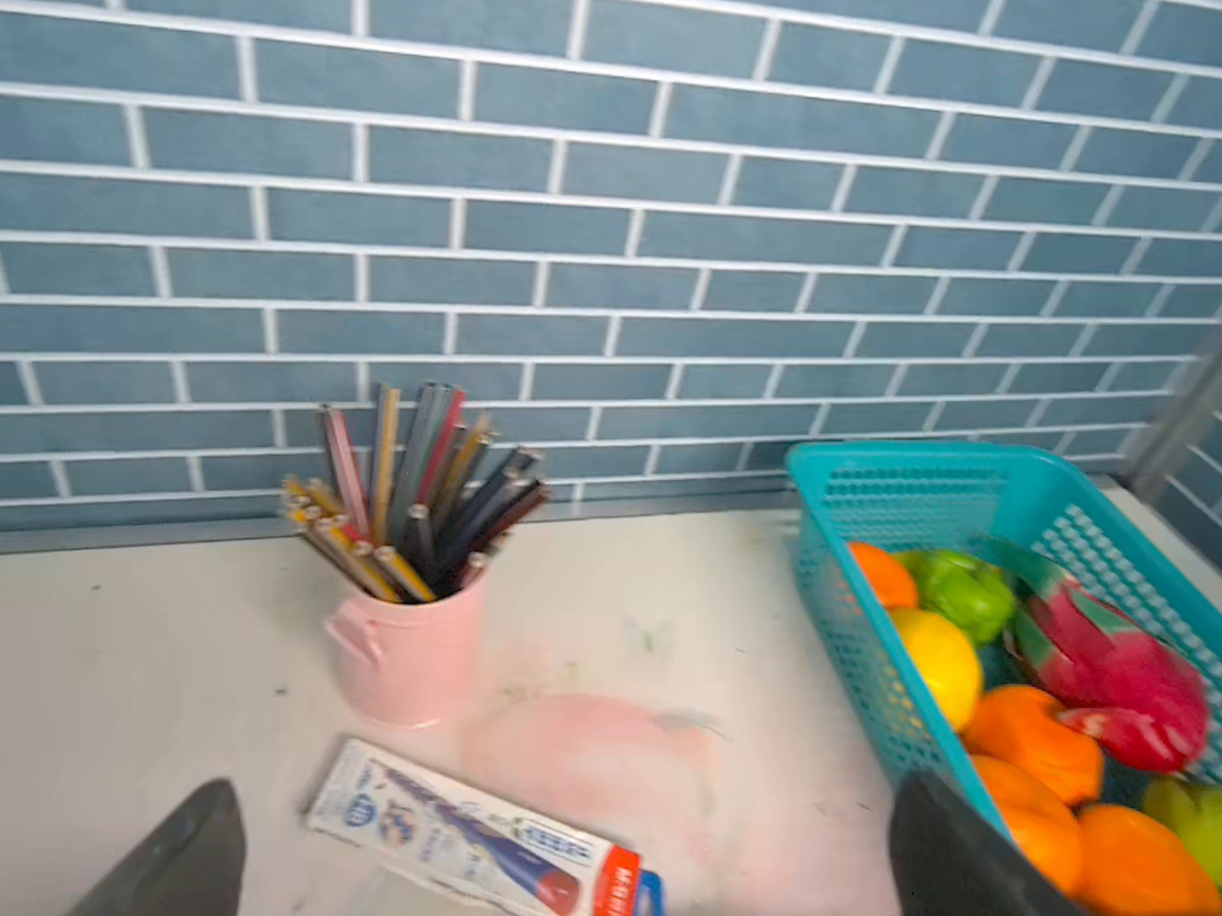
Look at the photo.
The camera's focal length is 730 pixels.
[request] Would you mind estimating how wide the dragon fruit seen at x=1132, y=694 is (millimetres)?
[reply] roughly 82mm
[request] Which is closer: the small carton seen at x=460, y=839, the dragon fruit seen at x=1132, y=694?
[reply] Closer: the small carton
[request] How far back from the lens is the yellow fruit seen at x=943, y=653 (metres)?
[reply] 0.482m.
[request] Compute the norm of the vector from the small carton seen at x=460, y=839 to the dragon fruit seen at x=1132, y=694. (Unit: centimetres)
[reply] It comes to 42.9cm.
